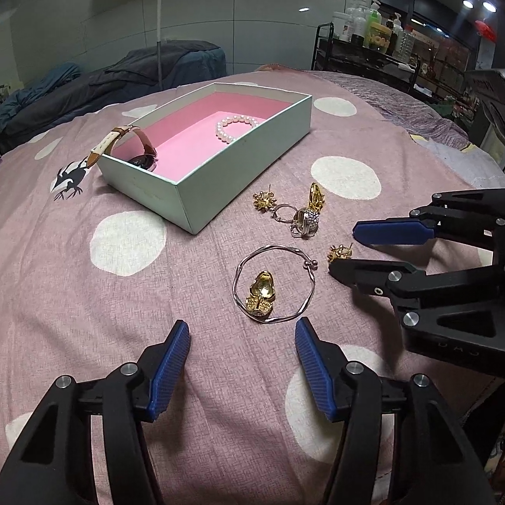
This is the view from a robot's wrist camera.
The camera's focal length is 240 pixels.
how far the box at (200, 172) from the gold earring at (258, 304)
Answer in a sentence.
I'd say 9.0 cm.
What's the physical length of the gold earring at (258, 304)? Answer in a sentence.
I'd guess 2.8 cm.
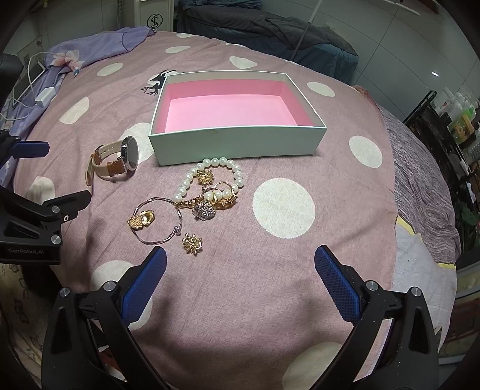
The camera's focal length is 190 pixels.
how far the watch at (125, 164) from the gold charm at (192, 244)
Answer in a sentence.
I'd say 11.4 cm.
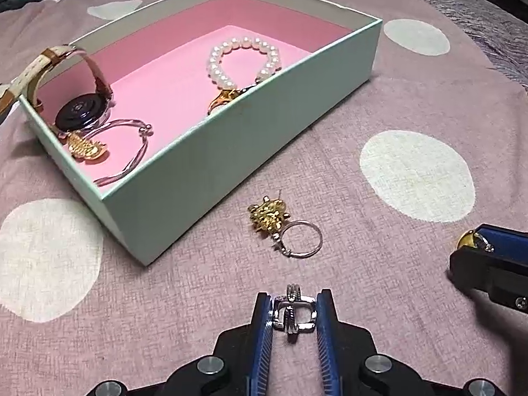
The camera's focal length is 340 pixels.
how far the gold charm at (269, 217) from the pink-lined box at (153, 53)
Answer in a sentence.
I'd say 18.2 cm.
